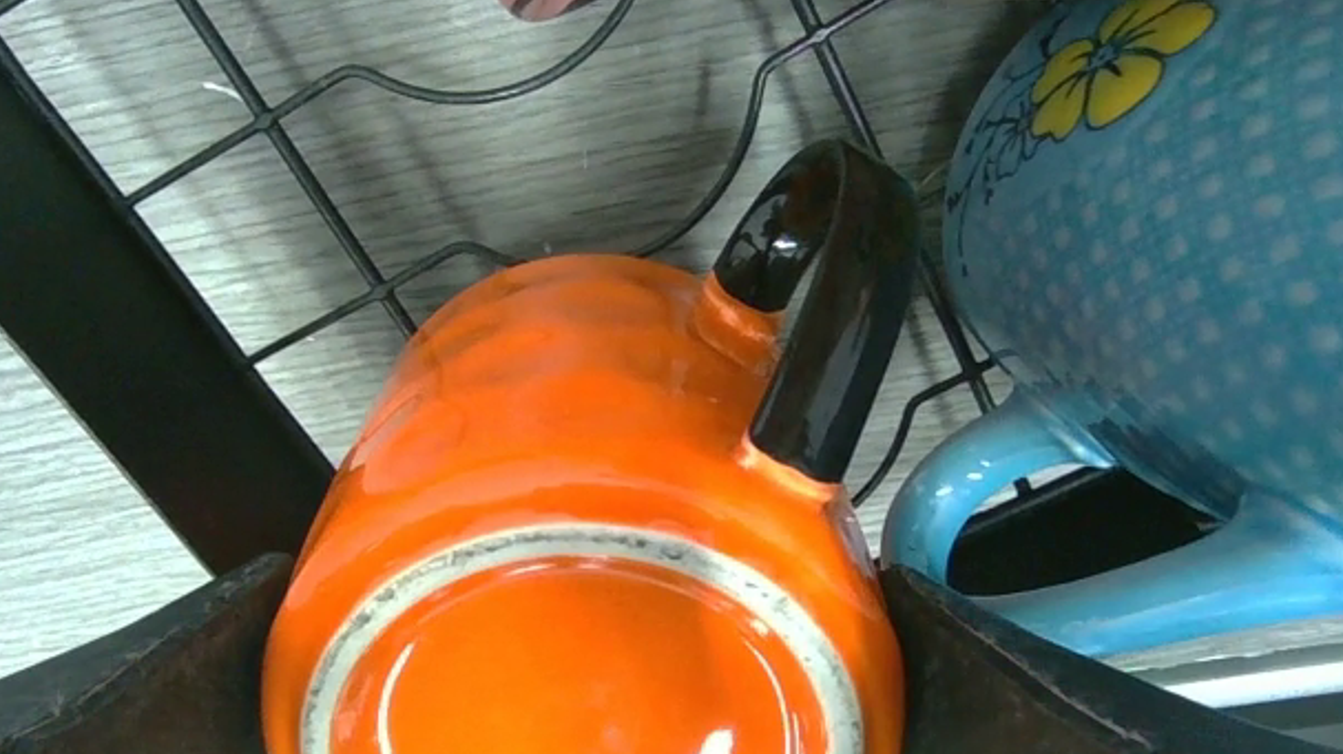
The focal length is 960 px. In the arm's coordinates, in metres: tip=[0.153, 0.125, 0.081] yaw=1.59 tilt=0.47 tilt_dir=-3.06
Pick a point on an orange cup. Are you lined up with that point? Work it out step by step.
Orange cup: at (582, 679)
Spot straight below the gripper: (581, 587)
Offset right in the image ≈ 0.002 m
Offset up in the image ≈ 0.011 m (measured parallel to the ground, though from here the point appears below the landing spot)
Image right, in the arm's axes = (cos(yaw), sin(yaw)) = (cos(1.59), sin(1.59)) = (-0.019, 1.000)
Image up, in the arm's axes = (-sin(yaw), cos(yaw)) = (-1.000, -0.019)
Move = offset right × image right + offset up × image up = 0.002 × (-0.019, 1.000) + 0.011 × (-1.000, -0.019) = (-0.011, 0.002) m
New position = tip + move = (0.153, 0.125) + (-0.011, 0.002) = (0.142, 0.127) m
Distance to move = √((-0.011)² + 0.002²) = 0.011 m
Lined up (within 0.02 m)? 0.011 < 0.02, so yes
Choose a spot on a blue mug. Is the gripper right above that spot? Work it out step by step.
Blue mug: at (1248, 193)
Spot straight below the gripper: (581, 587)
Offset right in the image ≈ 0.073 m
Offset up in the image ≈ 0.064 m
Image right, in the arm's axes = (cos(yaw), sin(yaw)) = (cos(1.59), sin(1.59)) = (-0.019, 1.000)
Image up, in the arm's axes = (-sin(yaw), cos(yaw)) = (-1.000, -0.019)
Move = offset right × image right + offset up × image up = 0.073 × (-0.019, 1.000) + 0.064 × (-1.000, -0.019) = (-0.065, 0.072) m
New position = tip + move = (0.153, 0.125) + (-0.065, 0.072) = (0.088, 0.197) m
Distance to move = √((-0.065)² + 0.072²) = 0.097 m
Lined up (within 0.02 m)? 0.097 ≥ 0.02, so no
